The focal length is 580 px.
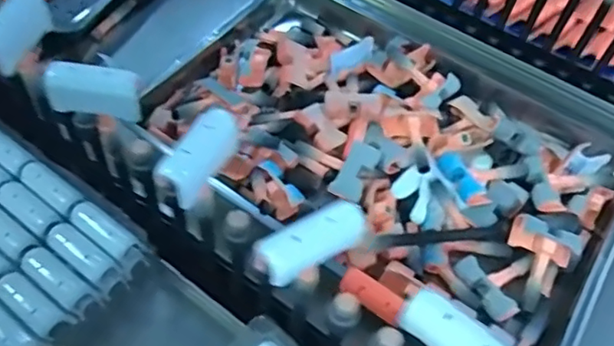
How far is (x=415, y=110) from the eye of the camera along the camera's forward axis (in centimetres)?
78.2

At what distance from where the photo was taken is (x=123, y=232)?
1.894ft

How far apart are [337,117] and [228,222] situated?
0.328 metres

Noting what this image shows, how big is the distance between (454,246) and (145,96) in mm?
439

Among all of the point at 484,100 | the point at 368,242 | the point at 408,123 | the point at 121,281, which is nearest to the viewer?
the point at 121,281

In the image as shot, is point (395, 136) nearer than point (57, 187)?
No

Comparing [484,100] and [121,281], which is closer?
[121,281]

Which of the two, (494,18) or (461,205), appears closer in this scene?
(461,205)

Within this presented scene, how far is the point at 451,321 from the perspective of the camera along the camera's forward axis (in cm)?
36.3

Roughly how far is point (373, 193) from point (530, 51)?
1.259ft

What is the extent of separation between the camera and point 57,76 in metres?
0.462

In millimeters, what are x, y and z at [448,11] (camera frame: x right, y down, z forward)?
(229, -263, 949)

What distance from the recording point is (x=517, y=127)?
2.470 feet

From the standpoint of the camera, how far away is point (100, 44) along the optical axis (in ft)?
2.876

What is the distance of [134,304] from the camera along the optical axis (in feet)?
2.045

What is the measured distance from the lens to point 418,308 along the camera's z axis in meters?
0.370

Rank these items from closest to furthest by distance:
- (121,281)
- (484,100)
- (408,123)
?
(121,281) → (408,123) → (484,100)

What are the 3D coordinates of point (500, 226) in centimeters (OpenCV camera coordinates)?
(23.2, 6.4, 70.9)

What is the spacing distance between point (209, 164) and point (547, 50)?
0.629m

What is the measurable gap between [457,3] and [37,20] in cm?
65.4

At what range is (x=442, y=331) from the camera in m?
0.363

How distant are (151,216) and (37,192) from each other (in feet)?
0.399

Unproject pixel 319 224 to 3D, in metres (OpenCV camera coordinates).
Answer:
(0.008, 0.035, 0.398)
